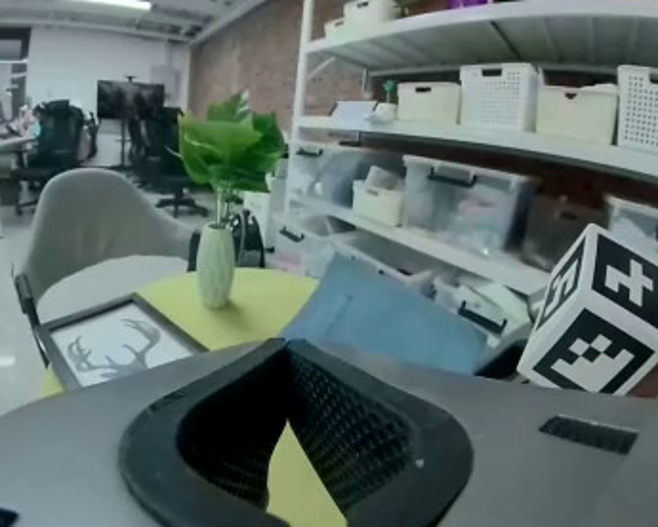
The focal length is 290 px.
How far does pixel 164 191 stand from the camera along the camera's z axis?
10.456 ft

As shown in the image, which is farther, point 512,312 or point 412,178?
point 412,178

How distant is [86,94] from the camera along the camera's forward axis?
3166mm

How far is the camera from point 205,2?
2.862m

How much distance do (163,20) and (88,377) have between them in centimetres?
529.2

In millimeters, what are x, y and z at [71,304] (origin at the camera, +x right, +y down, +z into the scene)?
(-1347, 295, 1206)

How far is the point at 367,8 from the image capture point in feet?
3.234

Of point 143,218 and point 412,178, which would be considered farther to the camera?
point 412,178

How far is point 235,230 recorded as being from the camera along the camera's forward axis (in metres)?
1.675

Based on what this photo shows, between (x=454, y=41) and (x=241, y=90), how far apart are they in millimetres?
2963

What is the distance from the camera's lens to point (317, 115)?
225.3 cm

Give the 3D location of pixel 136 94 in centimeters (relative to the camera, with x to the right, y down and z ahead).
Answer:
(-332.8, -284.7, 372.0)

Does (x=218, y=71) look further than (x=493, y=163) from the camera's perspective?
Yes

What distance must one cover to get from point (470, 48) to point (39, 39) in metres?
5.764

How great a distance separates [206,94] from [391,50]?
389.9 cm

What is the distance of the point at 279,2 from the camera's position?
226.4cm

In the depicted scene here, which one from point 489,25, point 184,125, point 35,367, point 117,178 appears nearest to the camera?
point 184,125

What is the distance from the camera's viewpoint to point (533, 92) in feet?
2.392

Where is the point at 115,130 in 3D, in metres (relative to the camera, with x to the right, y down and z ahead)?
(-3.904, -2.306, 3.992)

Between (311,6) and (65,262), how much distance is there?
68.00 inches

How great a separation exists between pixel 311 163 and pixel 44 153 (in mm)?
2874

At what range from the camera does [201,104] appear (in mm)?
4079

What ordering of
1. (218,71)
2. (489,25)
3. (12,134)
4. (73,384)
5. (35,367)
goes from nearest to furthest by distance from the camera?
(73,384) → (489,25) → (35,367) → (12,134) → (218,71)
